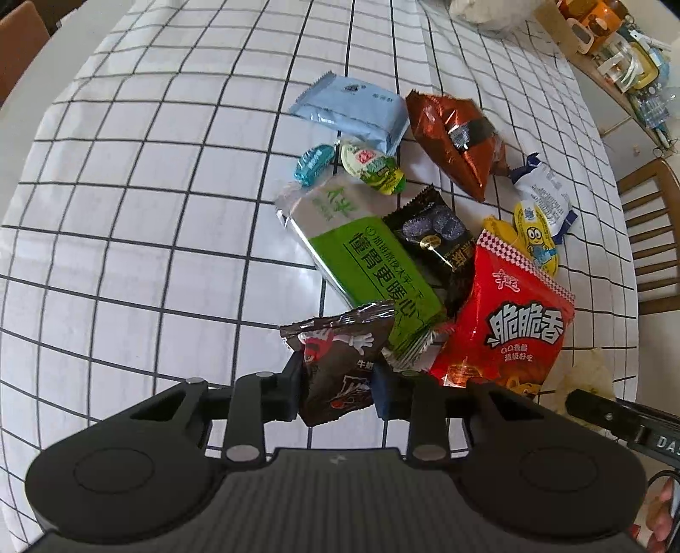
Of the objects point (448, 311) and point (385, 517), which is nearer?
point (385, 517)

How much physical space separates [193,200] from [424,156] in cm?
17.4

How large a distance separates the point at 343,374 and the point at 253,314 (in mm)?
78

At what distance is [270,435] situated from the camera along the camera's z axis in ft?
0.552

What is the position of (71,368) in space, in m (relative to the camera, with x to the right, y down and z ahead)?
(-0.168, 0.054, 0.143)

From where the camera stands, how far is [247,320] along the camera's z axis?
17.8 centimetres

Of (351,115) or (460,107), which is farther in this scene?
(351,115)

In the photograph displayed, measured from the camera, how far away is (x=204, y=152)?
0.191m

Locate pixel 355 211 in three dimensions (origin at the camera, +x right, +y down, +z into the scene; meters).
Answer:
(0.011, -0.043, 0.185)

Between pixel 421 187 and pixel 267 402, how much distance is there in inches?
7.49

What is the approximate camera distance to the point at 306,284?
19.1 cm

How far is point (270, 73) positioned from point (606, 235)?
41.0 centimetres

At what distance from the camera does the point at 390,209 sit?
213mm

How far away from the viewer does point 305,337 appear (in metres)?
0.127

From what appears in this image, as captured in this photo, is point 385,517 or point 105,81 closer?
point 385,517

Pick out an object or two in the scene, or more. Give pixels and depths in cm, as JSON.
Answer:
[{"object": "brown pack", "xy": [340, 366], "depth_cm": 12.3}, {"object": "red bag", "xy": [505, 323], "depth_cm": 17.3}]

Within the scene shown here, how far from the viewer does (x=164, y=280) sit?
0.170 m

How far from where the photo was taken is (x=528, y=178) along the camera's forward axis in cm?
24.1
